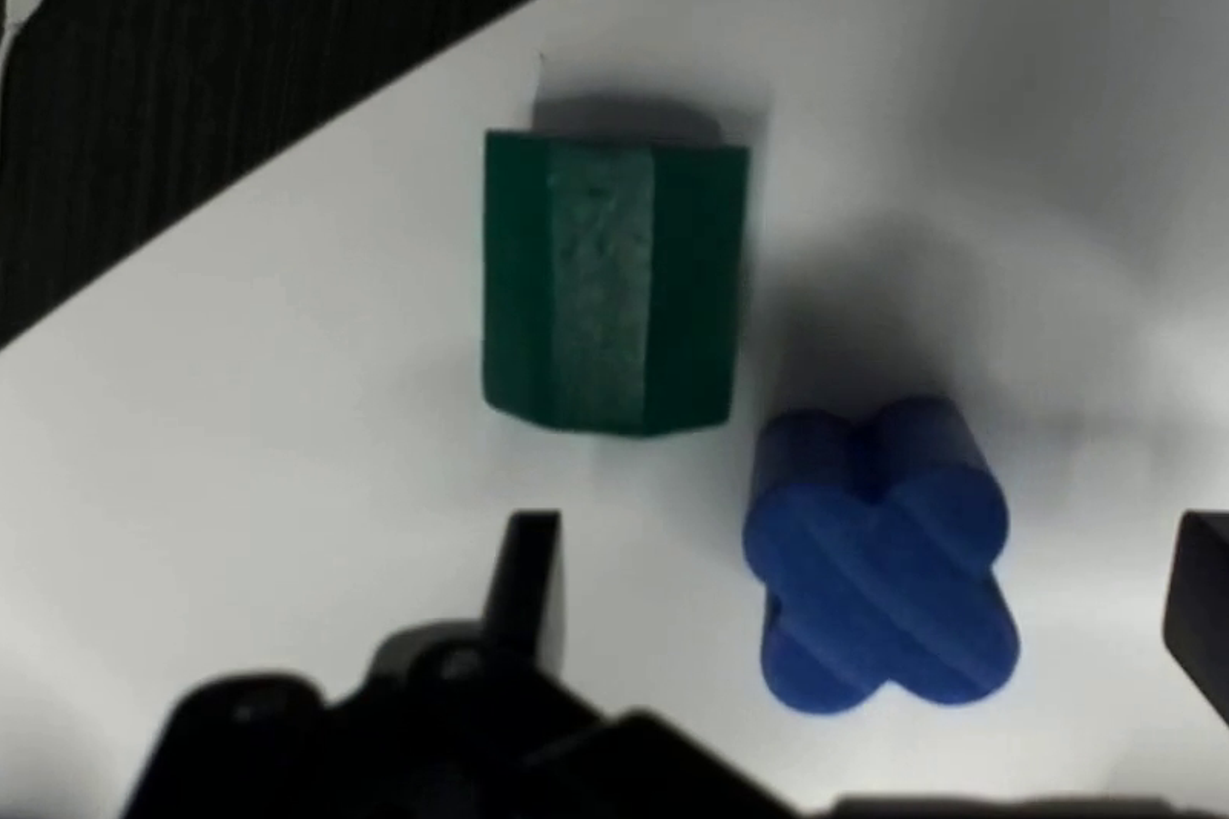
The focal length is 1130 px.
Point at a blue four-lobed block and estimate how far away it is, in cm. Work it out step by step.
Pixel: (883, 580)
Edge pixels: (751, 569), (1006, 545)
Size in pixels = √((1006 - 751)² + (569 - 545)²) = 256 px
True size ≈ 3.6 cm
Depth = focal length × true size / size in pixels = 1130 × 3.6 / 256 = 15.9 cm
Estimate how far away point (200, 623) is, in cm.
21.6
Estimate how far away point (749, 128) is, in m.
0.176
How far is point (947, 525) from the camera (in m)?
0.159
